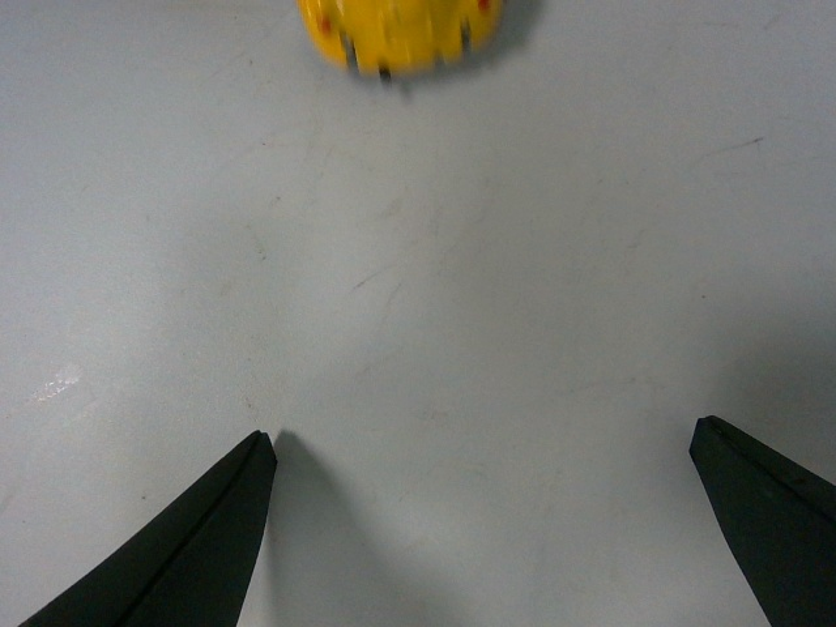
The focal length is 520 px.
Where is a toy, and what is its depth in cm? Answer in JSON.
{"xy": [399, 32], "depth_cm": 10.7}
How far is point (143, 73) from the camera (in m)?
0.118
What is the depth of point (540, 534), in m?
0.105
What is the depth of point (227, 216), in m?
0.112
